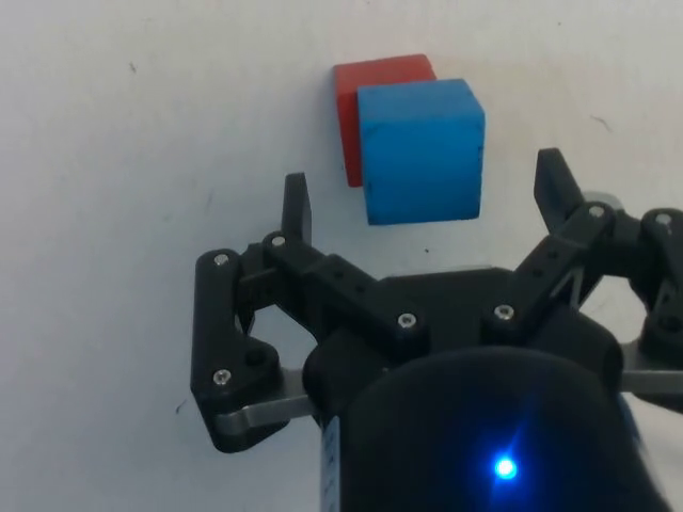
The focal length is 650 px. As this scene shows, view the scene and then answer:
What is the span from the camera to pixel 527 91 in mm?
353

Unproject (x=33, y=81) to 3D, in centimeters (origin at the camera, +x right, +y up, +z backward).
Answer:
(-16.4, 9.8, -34.6)

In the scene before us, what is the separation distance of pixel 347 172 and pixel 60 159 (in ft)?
0.555

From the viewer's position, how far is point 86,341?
1.450ft

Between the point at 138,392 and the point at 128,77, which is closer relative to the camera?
the point at 128,77

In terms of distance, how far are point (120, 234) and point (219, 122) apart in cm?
9.8

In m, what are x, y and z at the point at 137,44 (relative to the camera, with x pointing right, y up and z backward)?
(-0.106, 0.115, -0.336)

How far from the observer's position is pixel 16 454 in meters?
0.501

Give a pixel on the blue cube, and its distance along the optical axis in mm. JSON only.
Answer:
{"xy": [419, 150], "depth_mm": 246}

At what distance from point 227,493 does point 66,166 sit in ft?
0.969

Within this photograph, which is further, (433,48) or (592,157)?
(592,157)

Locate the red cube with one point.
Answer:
(374, 82)

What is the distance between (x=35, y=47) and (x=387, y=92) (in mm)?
193

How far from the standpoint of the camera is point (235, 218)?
1.286 ft

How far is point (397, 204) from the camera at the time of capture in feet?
0.854

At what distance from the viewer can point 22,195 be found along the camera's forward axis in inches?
15.05

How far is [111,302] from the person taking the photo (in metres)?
0.424

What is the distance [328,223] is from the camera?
1.295 feet

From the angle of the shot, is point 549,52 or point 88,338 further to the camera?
point 88,338
